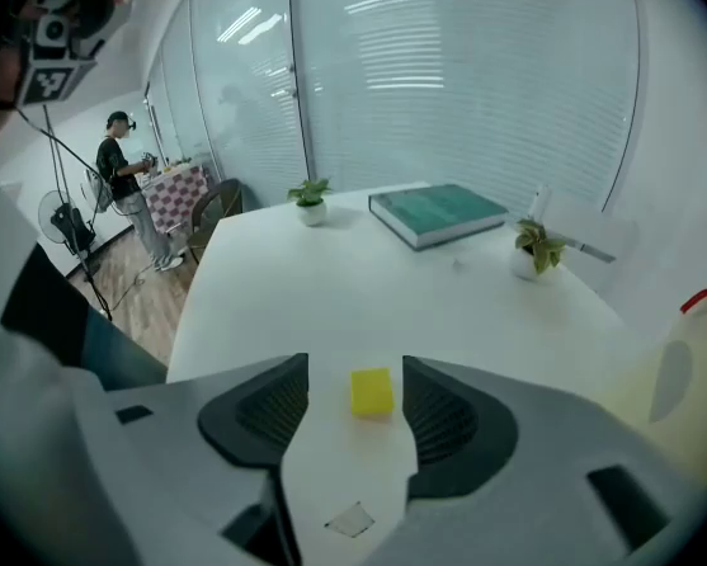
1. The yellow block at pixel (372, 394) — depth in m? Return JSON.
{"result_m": 0.128}
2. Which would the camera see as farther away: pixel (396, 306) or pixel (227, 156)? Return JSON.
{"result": "pixel (227, 156)"}
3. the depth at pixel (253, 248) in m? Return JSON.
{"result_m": 0.316}
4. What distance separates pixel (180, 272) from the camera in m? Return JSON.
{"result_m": 1.505}
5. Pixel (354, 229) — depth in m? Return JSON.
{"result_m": 0.343}
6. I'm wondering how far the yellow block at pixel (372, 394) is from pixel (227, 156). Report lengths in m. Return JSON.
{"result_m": 1.655}
